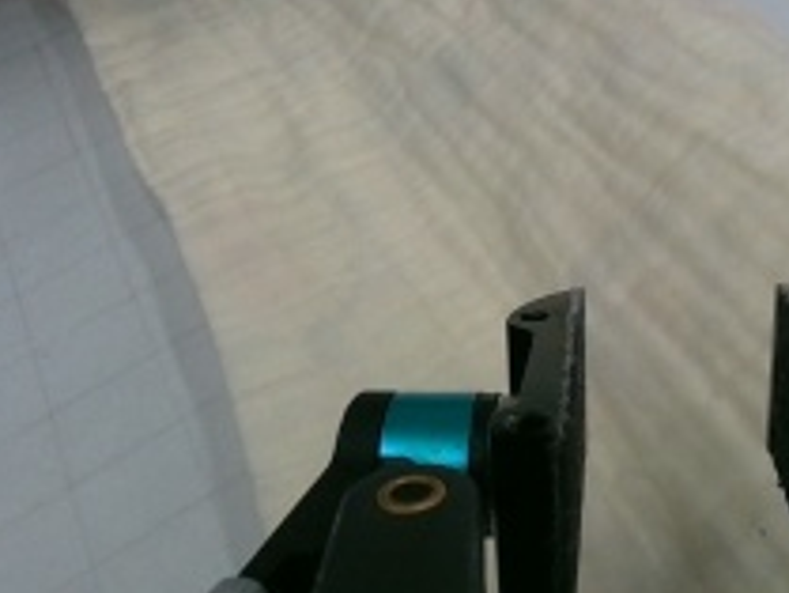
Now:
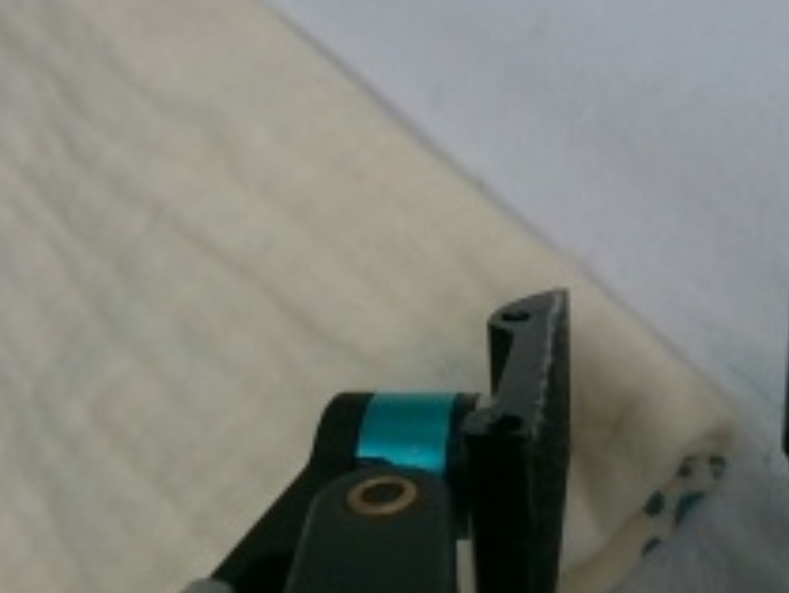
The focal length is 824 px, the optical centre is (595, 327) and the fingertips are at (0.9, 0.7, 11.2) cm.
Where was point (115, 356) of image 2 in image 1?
[653, 251]
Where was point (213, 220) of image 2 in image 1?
[749, 147]
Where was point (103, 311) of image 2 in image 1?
[640, 214]
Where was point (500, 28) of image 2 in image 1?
out of view
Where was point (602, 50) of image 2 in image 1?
out of view
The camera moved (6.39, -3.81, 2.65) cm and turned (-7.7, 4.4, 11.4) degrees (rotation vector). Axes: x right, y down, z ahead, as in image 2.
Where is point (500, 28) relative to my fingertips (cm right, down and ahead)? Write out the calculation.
Match in image 1: out of view, so can't triangulate
Estimated depth ~ 15.4 cm
Right of the camera = (x - centre x) * depth / focal length = (500 - 595) * 15.4 / 824 = -1.8 cm
Down from the camera = (y - centre y) * depth / focal length = (28 - 327) * 15.4 / 824 = -5.6 cm
From the fingertips = (right, down, depth) - fingertips = (-1.8, -5.6, 15.4) - (0.9, 0.7, 11.2) = (-2.7, -6.3, 4.2) cm
Would the fingertips close on that exact spot? no
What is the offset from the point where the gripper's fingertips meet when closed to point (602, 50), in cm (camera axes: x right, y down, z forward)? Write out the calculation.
Match in image 1: out of view, so can't triangulate
Estimated depth ~ 14.8 cm
Right of the camera = (x - centre x) * depth / focal length = (602 - 595) * 14.8 / 824 = 0.1 cm
Down from the camera = (y - centre y) * depth / focal length = (50 - 327) * 14.8 / 824 = -5.0 cm
From the fingertips = (right, down, depth) - fingertips = (0.1, -5.0, 14.8) - (0.9, 0.7, 11.2) = (-0.8, -5.7, 3.6) cm
Would the fingertips close on that exact spot? no
